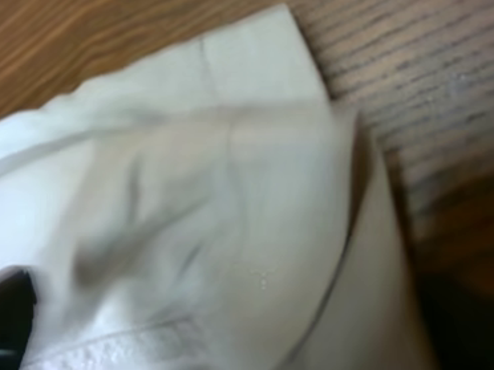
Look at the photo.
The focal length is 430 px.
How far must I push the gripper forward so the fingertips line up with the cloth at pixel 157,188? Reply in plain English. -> The remaining forward travel before the fingers are even with the cloth at pixel 157,188 is 0.043 meters.
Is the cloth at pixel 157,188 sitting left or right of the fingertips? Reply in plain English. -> In the photo, the cloth at pixel 157,188 is found to the left of the gripper.
